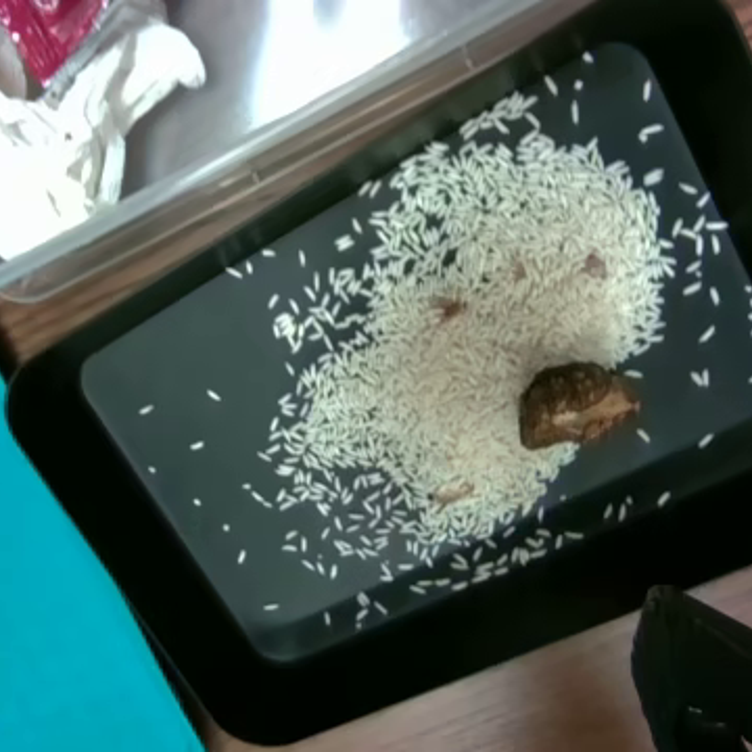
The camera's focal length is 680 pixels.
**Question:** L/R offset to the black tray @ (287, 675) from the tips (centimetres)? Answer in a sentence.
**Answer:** It's 1.0 cm to the left.

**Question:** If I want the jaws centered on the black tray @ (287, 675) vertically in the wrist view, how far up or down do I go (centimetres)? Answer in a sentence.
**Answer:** Shift 18.2 cm down to line up.

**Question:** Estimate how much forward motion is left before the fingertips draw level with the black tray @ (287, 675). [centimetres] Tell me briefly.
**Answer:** About 15.2 cm, forward only.

